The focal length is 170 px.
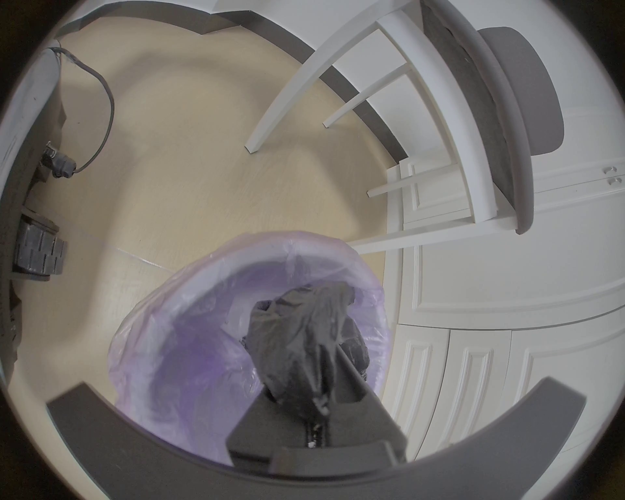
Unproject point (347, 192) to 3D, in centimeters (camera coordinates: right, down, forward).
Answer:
(12.2, -20.3, 56.8)

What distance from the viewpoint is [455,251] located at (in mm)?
455

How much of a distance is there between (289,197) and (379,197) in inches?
19.57

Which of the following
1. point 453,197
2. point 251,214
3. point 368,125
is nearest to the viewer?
point 251,214

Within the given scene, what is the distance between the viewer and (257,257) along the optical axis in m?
0.093

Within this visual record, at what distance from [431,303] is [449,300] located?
57 mm

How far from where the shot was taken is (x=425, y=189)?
61.5 centimetres

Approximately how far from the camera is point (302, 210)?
1.403 ft

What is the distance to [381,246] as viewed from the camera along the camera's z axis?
336 mm

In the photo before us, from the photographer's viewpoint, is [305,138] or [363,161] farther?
[363,161]

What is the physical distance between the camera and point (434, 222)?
548mm

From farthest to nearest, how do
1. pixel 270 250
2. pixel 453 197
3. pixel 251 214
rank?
pixel 453 197 > pixel 251 214 > pixel 270 250

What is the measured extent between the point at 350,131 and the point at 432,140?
55.5cm

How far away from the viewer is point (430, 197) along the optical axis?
588 mm

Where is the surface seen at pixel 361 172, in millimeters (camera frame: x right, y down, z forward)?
(209, -333, 663)

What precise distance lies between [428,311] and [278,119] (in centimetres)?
65.6

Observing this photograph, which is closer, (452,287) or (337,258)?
(337,258)

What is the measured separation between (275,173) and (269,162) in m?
0.032

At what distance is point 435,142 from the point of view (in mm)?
762

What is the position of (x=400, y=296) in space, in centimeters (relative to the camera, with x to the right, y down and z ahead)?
(32.3, 16.6, 56.5)

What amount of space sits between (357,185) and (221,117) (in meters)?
0.510

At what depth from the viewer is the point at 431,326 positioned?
0.438 metres

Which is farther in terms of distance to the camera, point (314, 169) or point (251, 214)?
point (314, 169)
